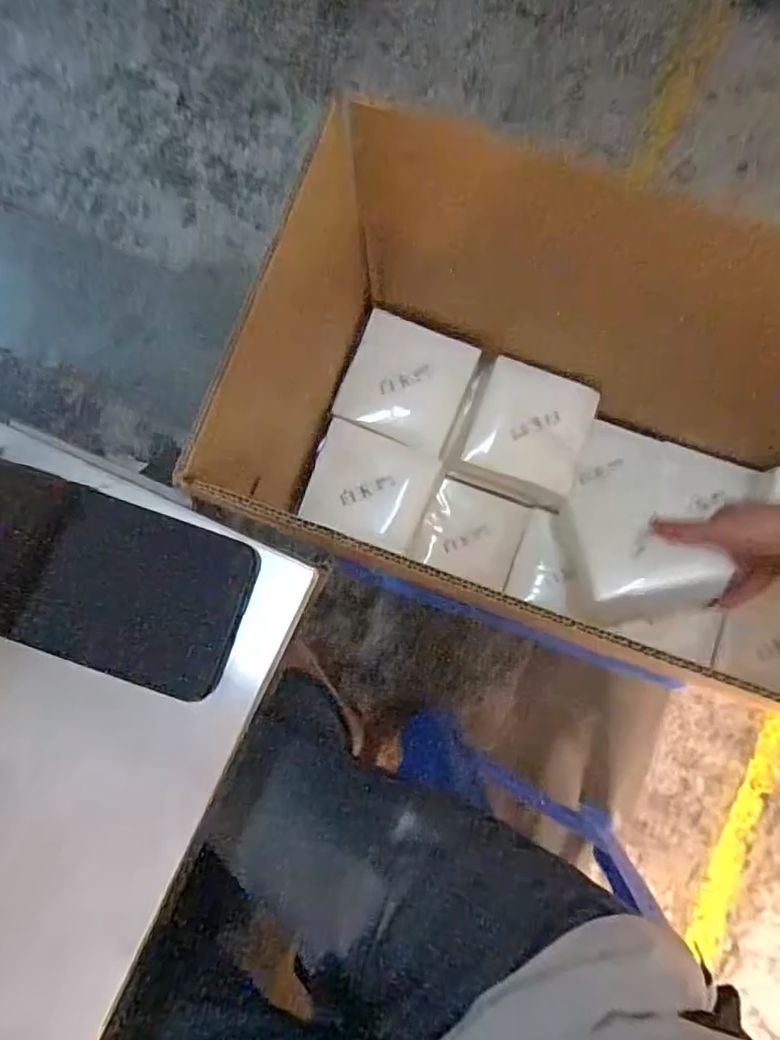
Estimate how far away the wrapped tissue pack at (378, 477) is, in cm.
58.7
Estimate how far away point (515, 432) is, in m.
0.583
